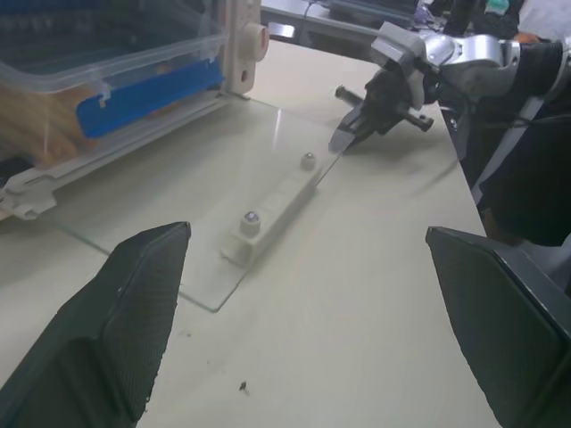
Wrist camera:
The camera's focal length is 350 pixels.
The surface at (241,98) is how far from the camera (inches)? 16.9 inches
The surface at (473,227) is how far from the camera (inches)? 11.7 inches
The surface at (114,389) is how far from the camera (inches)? 2.4 inches
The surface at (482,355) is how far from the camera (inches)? 2.9 inches
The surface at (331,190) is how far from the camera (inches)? 12.1 inches
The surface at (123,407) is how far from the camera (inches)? 2.5 inches
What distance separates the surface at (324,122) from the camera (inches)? 16.3 inches
